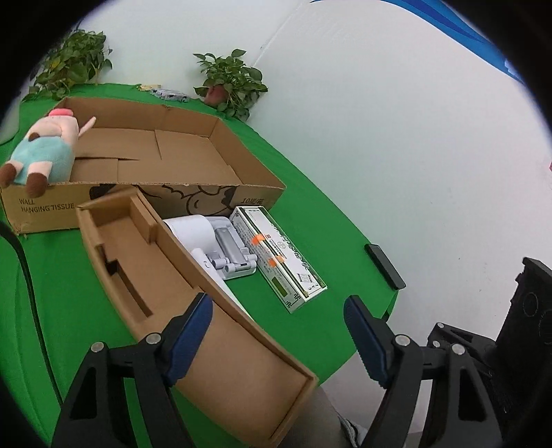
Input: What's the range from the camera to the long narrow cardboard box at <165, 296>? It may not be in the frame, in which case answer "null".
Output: It's 15 cm away.
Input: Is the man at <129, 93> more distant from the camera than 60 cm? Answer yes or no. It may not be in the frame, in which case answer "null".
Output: null
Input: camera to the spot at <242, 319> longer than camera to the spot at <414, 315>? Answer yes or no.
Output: No
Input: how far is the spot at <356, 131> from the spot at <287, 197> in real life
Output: That's roughly 37 cm.
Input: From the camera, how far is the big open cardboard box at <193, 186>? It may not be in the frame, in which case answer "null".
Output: 23 cm or so.
